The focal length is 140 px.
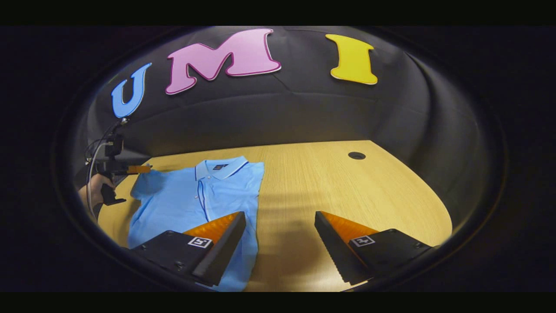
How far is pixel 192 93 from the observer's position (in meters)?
0.355

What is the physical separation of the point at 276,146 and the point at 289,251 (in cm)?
42.6

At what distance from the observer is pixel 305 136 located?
51.9 centimetres

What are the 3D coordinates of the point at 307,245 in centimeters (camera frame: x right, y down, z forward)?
(4.4, 14.8, 17.2)

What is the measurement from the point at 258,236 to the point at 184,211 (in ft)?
0.611

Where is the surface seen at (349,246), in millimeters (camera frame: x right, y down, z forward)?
(47, 66, 67)

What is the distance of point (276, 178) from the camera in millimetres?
345

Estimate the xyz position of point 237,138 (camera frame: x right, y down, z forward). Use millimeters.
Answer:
(-161, -93, 515)

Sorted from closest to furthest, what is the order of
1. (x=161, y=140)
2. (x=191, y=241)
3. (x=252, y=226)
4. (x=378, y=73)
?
(x=191, y=241), (x=252, y=226), (x=378, y=73), (x=161, y=140)

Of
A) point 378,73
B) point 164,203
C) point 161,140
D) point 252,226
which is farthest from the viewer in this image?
point 161,140

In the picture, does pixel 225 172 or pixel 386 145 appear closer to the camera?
pixel 225 172

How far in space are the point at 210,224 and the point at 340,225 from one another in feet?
0.389

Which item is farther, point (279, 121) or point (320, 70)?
point (279, 121)

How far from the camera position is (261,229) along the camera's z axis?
8.13 inches

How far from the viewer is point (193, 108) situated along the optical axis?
0.397 m

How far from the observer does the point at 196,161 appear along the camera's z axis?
485 mm

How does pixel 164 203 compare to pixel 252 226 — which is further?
pixel 164 203

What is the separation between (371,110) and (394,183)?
339 mm

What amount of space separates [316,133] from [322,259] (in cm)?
46.7

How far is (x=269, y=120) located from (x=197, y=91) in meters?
0.287

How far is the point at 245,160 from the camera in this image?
42.9cm

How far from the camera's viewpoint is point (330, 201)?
25.5 centimetres

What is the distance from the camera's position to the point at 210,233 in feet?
0.288
